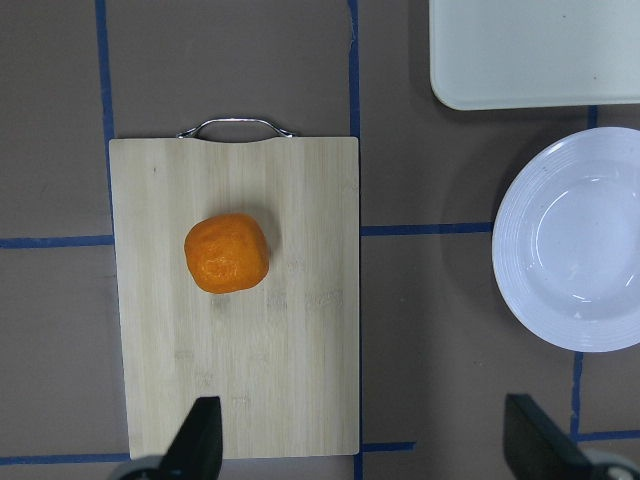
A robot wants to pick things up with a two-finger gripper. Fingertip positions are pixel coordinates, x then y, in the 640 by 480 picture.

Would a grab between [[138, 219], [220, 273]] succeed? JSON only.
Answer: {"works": false, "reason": "finger_hits_object"}

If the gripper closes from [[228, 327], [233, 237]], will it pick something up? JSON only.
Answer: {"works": false, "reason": "finger_hits_object"}

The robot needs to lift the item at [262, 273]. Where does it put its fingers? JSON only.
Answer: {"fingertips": [[182, 262], [276, 241]]}

